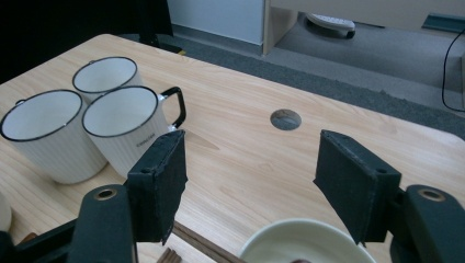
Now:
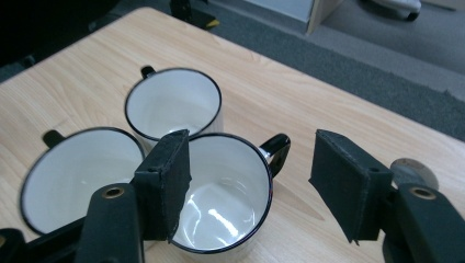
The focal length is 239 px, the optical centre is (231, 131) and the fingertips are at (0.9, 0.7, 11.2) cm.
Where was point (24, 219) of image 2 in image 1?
[5, 137]
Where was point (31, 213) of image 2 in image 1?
[9, 134]
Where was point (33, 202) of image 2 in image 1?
[9, 131]
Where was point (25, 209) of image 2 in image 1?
[5, 133]
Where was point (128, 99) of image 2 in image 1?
[76, 75]
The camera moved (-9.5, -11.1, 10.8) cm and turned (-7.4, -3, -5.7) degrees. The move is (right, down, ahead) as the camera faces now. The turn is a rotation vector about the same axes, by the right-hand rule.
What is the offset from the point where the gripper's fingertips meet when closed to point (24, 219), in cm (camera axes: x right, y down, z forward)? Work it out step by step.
Match in image 1: (5, 137)
Lens distortion: small
Without the rotation = (5, 137) rotated by (7.4, 3, 5.7) degrees = (27, 85)
Shift in y = 85 - 219 = -134 px
Pixels from centre = 85 - 131 = -46 px
Depth = (focal length × move down - pixels from centre × move ahead) / shift = (239 × (-11.1) - (-46) × 10.8) / (-134) = (-2652.9 - (-496.8)) / (-134) = -2156.1 / (-134) = 16.1 cm
Right of the camera ≈ -14.1 cm
Down from the camera ≈ 6.0 cm
From the fingertips = (right, down, depth) - fingertips = (-14.1, 6.0, 16.1) - (0.9, 0.7, 11.2) = (-15.0, 5.3, 4.9) cm
Is that point where the fingertips would close? no
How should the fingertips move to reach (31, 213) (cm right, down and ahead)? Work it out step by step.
Match in image 1: (9, 134)
Lens distortion: small
Without the rotation = (9, 134) rotated by (7.4, 3, 5.7) degrees = (31, 83)
Shift in y = 83 - 213 = -130 px
Pixels from centre = 83 - 131 = -48 px
Depth = (focal length × move down - pixels from centre × move ahead) / shift = (239 × (-11.1) - (-48) × 10.8) / (-130) = (-2652.9 - (-518.4)) / (-130) = -2134.5 / (-130) = 16.4 cm
Right of the camera ≈ -13.9 cm
Down from the camera ≈ 5.7 cm
From the fingertips = (right, down, depth) - fingertips = (-13.9, 5.7, 16.4) - (0.9, 0.7, 11.2) = (-14.8, 5.0, 5.2) cm
Is that point where the fingertips would close? no
